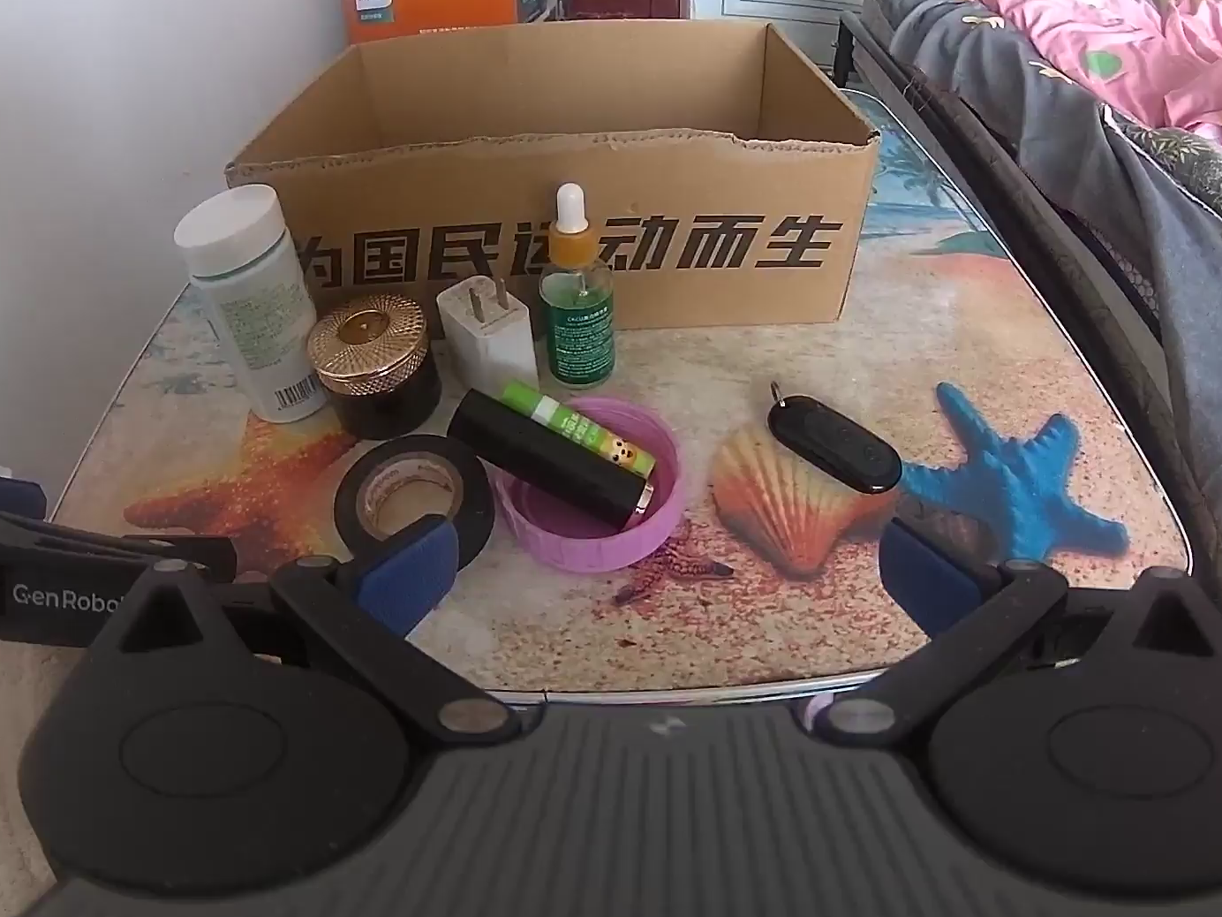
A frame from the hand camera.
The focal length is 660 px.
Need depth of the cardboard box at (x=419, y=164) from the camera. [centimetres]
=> 26.4cm
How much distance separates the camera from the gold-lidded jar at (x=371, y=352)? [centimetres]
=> 26.5cm
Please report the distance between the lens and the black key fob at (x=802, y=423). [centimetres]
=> 28.6cm
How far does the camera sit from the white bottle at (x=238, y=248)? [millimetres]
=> 227mm
